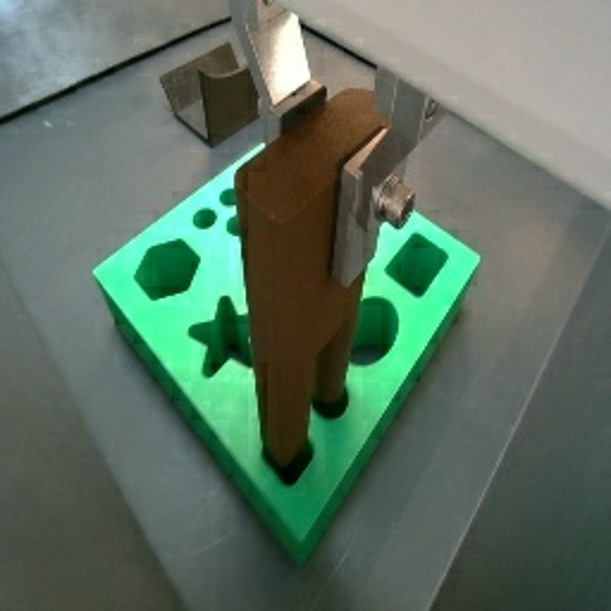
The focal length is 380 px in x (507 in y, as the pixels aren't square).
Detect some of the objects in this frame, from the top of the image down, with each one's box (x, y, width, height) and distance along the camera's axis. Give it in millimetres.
1. metal bracket: [160, 43, 98, 103], 448 mm
2. green shape sorter board: [93, 148, 387, 415], 348 mm

